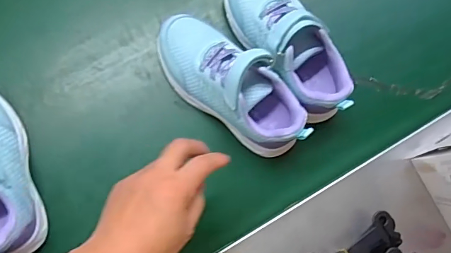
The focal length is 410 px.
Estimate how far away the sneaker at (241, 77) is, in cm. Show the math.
Edge pixels: (161, 24), (303, 133)
Actual span parallel to the image plane ≈ 19.2 cm
Apparent span = √((303 − 161)² + (133 − 24)²) = 179 px
Depth = focal length × actual span / apparent span = 410 × 19.2 / 179 = 44.0 cm
